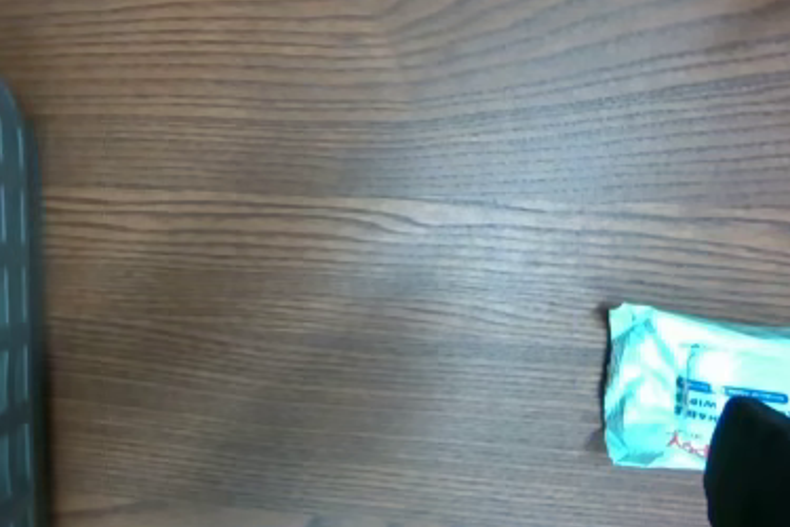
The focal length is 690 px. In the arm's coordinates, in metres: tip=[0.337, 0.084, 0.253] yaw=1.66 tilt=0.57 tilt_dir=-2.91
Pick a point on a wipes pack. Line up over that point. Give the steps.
Wipes pack: at (689, 361)
Spot straight below the gripper: (349, 320)
Gap right in the picture: about 0.157 m
Gap up in the picture: about -0.015 m
Picture right, in the arm's axes = (cos(yaw), sin(yaw)) = (cos(1.66), sin(1.66)) = (-0.089, 0.996)
Picture up, in the arm's axes = (-sin(yaw), cos(yaw)) = (-0.996, -0.089)
Move = gap right * picture right + gap up * picture up = 0.157 * (-0.089, 0.996) + (-0.015) * (-0.996, -0.089) = (0.001, 0.158) m
Target = tip + move = (0.337, 0.084) + (0.001, 0.158) = (0.338, 0.242) m
Distance to move = sqrt(0.001^2 + 0.158^2) = 0.158 m
Lined up before moving (within 0.02 m)? 0.158 >= 0.02, so no
